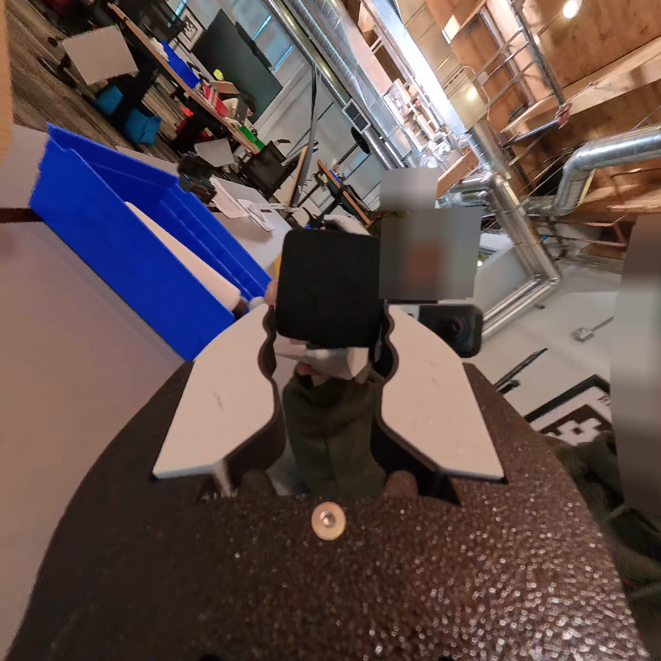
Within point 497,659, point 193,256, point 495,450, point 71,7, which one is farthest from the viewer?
point 71,7

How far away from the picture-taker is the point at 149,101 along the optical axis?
4.18 m

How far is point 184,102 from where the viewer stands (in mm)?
2573

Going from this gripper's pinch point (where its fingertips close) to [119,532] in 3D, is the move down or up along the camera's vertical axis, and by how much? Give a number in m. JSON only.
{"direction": "down", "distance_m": 0.048}

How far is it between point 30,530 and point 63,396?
100 millimetres

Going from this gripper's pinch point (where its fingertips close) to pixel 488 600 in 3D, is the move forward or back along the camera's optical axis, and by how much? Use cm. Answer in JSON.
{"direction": "back", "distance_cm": 10.3}

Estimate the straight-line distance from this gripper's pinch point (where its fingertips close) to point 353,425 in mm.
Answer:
217

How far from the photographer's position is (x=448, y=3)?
301.3 centimetres

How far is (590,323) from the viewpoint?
2.93 meters

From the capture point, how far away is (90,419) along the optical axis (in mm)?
238

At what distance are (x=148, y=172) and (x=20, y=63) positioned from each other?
299.4cm

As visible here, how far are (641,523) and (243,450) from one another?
0.42 metres

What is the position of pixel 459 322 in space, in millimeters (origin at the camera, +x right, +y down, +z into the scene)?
(105, -6, 227)

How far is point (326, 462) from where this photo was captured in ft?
1.09

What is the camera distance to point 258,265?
1.673 ft

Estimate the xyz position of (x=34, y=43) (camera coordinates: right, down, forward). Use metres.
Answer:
(-2.537, -2.460, 2.380)

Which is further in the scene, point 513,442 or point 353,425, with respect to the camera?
point 353,425

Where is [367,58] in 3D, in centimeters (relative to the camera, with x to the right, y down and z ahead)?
(60.2, -442.7, 451.1)

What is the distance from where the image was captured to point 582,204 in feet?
10.34

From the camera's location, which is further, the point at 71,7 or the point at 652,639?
the point at 71,7

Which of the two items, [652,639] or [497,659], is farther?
[652,639]

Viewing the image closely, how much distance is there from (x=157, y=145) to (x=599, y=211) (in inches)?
186.36

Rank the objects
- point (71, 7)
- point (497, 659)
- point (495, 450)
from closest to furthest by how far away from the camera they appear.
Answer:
1. point (497, 659)
2. point (495, 450)
3. point (71, 7)

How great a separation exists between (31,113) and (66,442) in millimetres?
2600

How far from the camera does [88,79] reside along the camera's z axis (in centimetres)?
227.0

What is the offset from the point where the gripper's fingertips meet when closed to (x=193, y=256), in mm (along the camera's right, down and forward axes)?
(-198, -97, 259)

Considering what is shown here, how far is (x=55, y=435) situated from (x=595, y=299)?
4.27 metres
